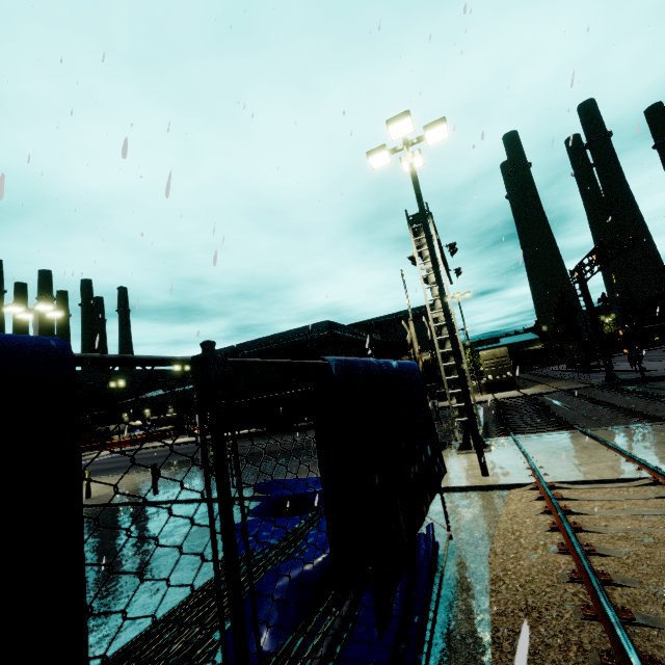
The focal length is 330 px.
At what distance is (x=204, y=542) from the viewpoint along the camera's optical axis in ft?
25.5

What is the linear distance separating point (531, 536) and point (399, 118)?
10.0m

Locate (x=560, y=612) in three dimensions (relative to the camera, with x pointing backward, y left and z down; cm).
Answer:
(-365, -250, 307)

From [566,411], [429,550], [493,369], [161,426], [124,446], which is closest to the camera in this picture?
[429,550]

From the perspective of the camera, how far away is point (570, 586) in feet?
13.1

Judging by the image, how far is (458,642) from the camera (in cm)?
367

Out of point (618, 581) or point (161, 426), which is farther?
point (161, 426)

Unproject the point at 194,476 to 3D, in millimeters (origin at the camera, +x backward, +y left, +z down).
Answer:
(-15711, 6505, 6800)

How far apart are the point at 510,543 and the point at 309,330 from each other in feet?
109

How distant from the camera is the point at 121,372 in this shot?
70875 mm

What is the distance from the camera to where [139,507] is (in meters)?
12.2

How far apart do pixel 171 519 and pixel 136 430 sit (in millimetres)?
54199

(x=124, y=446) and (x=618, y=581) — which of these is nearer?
(x=618, y=581)

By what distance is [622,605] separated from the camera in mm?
3586

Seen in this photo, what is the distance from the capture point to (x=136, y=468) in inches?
976

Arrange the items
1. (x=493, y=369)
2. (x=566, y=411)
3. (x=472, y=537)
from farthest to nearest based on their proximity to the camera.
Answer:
(x=493, y=369), (x=566, y=411), (x=472, y=537)

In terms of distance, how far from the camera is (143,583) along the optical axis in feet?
20.7

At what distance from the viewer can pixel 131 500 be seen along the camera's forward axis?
1298 centimetres

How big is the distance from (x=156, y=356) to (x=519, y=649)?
1.28m

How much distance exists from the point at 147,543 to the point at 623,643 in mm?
9420

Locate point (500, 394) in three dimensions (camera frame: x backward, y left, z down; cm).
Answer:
(-2967, -1498, 552)

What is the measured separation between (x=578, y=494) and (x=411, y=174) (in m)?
9.09

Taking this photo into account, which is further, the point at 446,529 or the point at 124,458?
the point at 124,458
